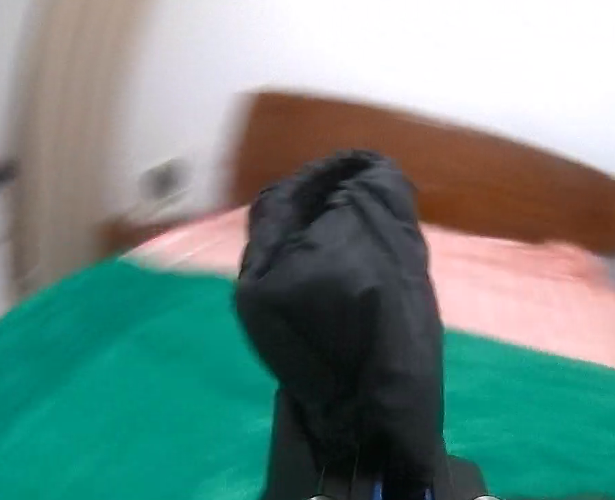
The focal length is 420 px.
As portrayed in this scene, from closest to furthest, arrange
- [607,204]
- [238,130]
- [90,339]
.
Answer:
[90,339]
[607,204]
[238,130]

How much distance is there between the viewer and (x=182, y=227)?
1324mm

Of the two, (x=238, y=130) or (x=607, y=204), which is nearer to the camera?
(x=607, y=204)

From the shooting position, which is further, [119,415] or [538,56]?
[538,56]

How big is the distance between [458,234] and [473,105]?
2.045 ft

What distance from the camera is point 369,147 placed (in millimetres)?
1716

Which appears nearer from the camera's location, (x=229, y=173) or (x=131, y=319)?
(x=131, y=319)

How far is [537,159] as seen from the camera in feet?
5.053

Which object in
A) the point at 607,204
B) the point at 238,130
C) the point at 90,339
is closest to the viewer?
the point at 90,339

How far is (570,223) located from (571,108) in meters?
0.532

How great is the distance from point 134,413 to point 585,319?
1310mm

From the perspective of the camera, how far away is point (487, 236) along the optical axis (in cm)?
160.3

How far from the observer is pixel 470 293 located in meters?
1.213

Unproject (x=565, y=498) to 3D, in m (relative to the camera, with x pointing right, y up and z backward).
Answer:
(0.334, -0.327, -0.400)

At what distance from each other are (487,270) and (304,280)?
1393 millimetres

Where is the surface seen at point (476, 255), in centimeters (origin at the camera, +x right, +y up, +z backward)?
(59.4, -1.0, -139.3)

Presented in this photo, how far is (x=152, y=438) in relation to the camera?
0.449 meters

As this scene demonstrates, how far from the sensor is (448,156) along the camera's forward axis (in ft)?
5.363

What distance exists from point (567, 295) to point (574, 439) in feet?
2.883

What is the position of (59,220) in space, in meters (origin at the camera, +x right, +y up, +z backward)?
(-1.204, 0.188, -1.754)

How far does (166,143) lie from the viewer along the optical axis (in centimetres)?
207.7

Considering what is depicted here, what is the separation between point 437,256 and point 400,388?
4.409 feet

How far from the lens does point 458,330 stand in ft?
3.012
